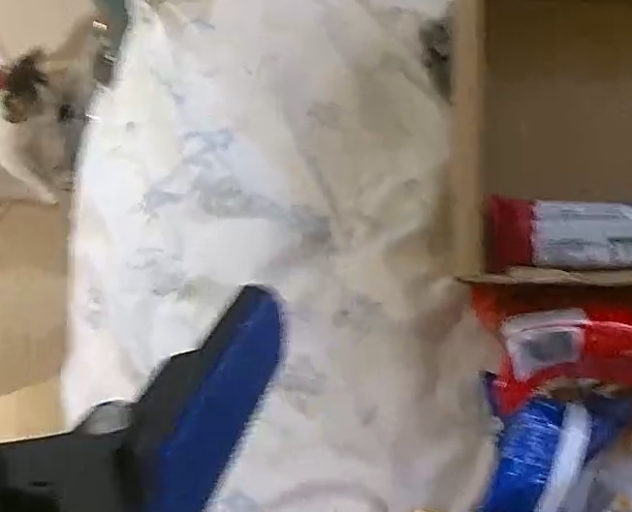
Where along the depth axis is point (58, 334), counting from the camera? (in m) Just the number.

0.852

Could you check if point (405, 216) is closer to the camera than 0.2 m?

No

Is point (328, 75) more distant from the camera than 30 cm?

Yes

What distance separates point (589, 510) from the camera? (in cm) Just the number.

24.9

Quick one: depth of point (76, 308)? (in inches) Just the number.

14.0

